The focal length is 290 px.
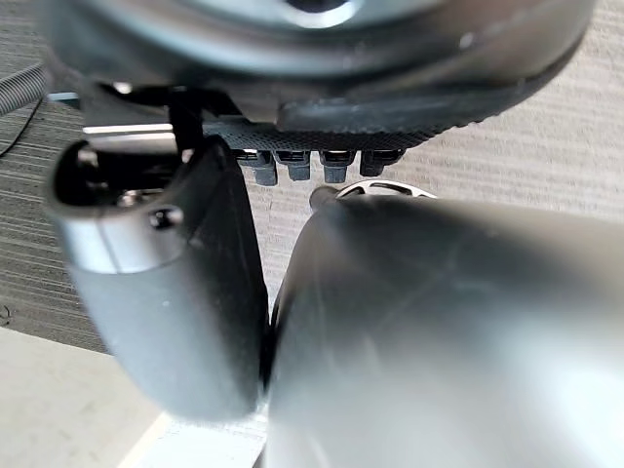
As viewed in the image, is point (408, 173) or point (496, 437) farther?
point (408, 173)

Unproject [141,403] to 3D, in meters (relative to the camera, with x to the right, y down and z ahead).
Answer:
(-0.354, 0.332, 0.591)

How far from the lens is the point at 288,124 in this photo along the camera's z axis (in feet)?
0.19

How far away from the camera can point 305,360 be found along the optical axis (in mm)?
58

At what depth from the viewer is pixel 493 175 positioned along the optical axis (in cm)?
56.2

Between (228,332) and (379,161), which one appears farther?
(379,161)

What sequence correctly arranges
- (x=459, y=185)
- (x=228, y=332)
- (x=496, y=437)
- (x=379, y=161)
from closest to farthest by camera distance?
(x=496, y=437), (x=228, y=332), (x=379, y=161), (x=459, y=185)

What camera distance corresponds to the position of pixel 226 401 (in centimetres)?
6.5

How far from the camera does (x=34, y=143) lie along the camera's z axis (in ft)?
2.06

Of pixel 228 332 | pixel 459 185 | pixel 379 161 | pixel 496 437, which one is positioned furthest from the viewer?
pixel 459 185

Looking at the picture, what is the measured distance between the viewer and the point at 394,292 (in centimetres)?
6.0

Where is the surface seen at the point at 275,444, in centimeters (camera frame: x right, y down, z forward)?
(-0.9, 4.3, 6.1)

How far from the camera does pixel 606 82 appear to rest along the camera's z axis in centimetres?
52.5

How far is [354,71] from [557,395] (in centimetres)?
5.5

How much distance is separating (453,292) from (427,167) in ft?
1.85

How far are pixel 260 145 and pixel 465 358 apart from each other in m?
0.07

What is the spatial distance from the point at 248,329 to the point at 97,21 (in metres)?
0.06

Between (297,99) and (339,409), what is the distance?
0.05 m

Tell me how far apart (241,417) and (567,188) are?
2.326 ft

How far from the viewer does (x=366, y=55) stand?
43 mm

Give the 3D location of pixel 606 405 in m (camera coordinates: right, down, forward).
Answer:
(0.040, 0.023, 0.040)

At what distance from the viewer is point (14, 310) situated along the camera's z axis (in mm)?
707
